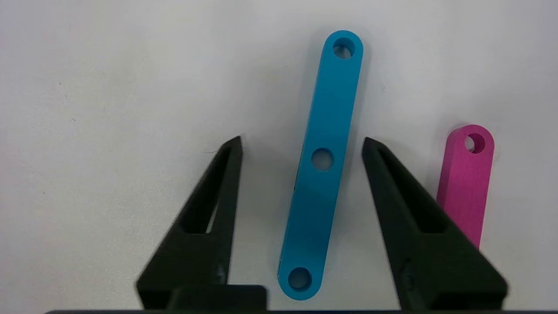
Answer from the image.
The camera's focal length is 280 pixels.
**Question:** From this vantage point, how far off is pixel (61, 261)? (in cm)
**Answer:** approximately 11.5 centimetres

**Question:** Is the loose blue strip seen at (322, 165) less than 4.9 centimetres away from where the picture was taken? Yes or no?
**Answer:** no

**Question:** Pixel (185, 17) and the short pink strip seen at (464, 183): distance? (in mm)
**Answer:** approximately 138 millimetres

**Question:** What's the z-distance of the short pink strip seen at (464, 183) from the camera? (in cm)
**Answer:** approximately 11.5 centimetres

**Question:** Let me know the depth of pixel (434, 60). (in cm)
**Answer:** approximately 12.6 centimetres

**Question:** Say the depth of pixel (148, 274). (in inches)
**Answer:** approximately 3.0 inches

